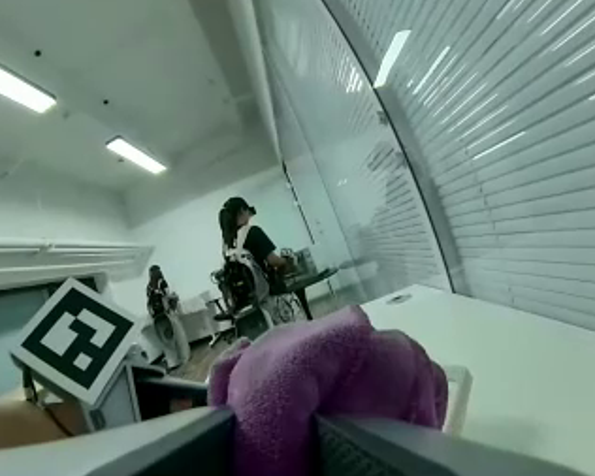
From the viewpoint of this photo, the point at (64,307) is 0.15 m away.
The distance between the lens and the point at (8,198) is 2.41 m.
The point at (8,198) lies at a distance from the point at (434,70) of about 4.15 m.
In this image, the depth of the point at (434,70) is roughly 0.46 m.
